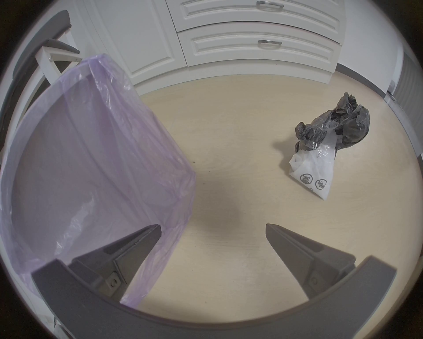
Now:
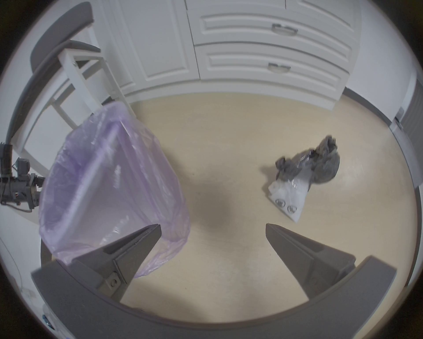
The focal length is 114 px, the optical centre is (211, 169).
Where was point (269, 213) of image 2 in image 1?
[293, 194]
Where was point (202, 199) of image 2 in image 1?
[210, 190]
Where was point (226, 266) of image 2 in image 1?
[254, 269]
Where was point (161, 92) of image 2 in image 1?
[148, 88]
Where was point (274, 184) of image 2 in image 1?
[296, 157]
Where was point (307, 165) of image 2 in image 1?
[331, 128]
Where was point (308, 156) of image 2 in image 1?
[330, 118]
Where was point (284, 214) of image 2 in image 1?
[310, 192]
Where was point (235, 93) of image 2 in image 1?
[227, 76]
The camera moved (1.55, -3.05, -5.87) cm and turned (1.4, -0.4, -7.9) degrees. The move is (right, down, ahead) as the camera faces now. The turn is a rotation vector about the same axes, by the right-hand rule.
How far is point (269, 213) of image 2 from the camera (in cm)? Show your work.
Same point in image 1: (293, 194)
Lens distortion: too large to triangulate
Depth by eye ≈ 25.2 cm
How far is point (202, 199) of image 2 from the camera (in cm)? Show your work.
Same point in image 1: (210, 190)
Lens distortion: small
Without the rotation = (210, 190) rotated by (-1.4, 0.4, 7.9) degrees = (208, 193)
Shift in x = 208 - 202 = 6 px, too small to triangulate
Depth by eye ≈ 29.4 cm
